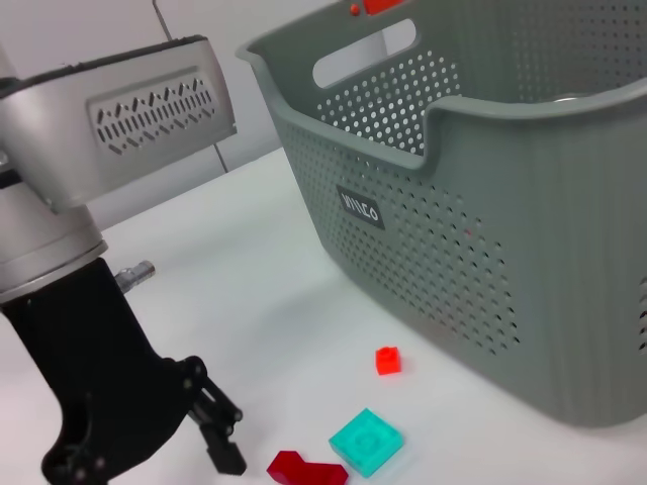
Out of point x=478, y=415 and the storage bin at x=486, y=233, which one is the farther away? point x=478, y=415
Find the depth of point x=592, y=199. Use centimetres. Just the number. 24.0
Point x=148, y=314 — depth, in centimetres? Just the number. 56.7
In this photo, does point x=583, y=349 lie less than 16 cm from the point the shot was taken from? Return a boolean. false
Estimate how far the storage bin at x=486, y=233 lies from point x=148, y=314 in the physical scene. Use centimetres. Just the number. 37.5
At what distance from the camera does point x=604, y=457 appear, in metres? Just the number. 0.319
